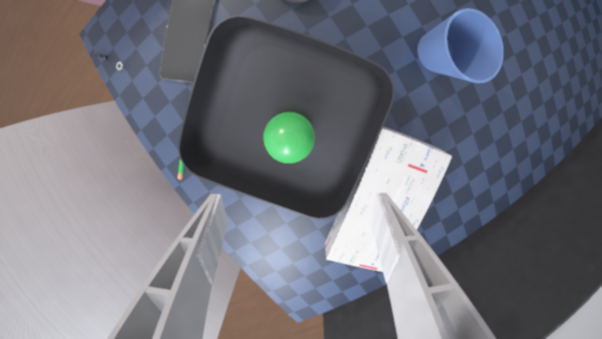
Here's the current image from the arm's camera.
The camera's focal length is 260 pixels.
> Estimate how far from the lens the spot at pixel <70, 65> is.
45.9 in
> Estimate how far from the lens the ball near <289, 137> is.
12.2 in
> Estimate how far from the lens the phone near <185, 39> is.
12.9 in
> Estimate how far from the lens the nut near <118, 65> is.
13.5 in
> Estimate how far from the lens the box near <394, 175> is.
13.6 in
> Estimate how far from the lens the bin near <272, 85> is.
13.9 in
